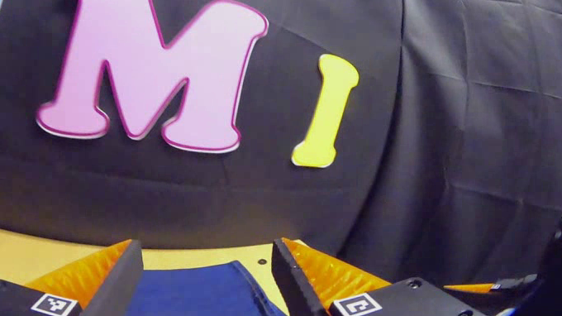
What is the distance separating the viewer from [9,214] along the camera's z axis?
0.255 meters

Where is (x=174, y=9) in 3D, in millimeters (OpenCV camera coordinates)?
(-141, -241, 300)

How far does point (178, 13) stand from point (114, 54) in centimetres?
11.7

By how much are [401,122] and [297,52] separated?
44.2 centimetres

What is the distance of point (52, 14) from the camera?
7.77 inches

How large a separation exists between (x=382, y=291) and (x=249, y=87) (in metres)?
0.391

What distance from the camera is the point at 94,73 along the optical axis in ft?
0.887

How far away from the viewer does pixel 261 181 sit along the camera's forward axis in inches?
20.31

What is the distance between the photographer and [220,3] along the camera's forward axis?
0.335 m

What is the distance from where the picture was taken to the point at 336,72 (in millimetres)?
523

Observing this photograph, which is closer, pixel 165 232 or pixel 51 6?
pixel 51 6

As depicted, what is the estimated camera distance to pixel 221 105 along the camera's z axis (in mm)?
392

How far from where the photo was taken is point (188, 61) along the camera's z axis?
1.105 ft

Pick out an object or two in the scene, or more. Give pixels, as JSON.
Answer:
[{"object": "jeans", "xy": [194, 310]}]

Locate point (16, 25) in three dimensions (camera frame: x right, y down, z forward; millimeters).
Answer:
(-335, -193, 170)

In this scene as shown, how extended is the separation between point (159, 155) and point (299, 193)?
323 mm

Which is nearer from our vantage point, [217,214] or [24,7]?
[24,7]
